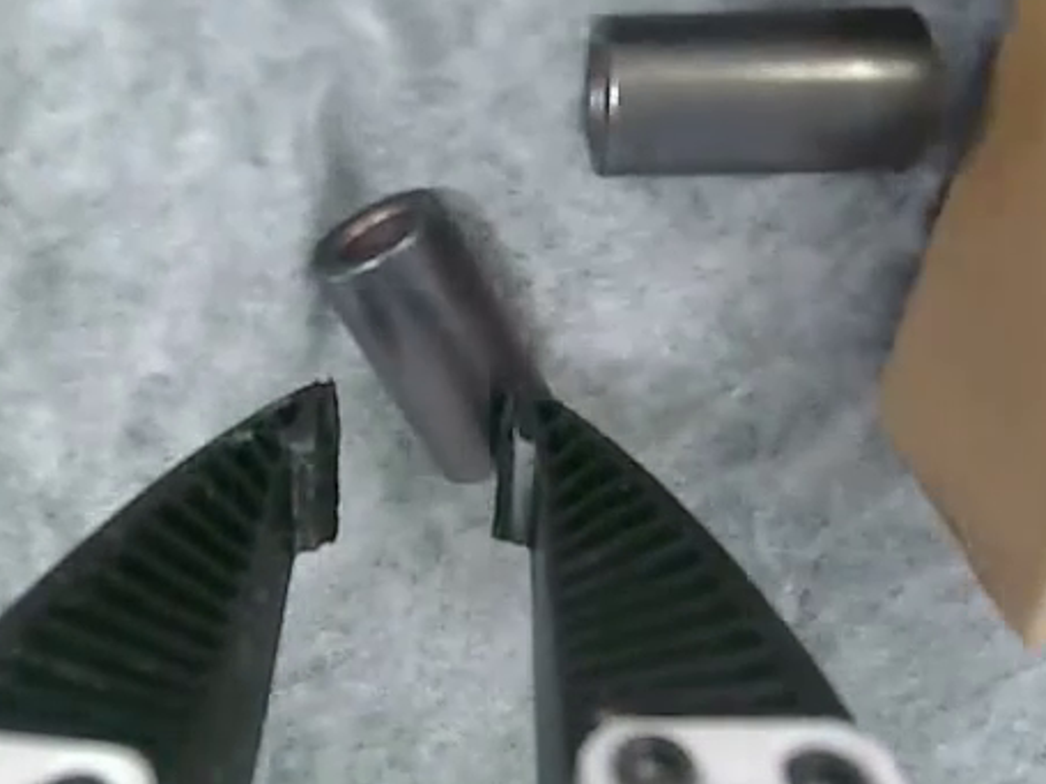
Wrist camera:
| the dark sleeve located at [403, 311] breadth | 0.8 inches. |
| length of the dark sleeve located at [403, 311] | 1.3 inches. |
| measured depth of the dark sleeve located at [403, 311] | 5.2 inches. |
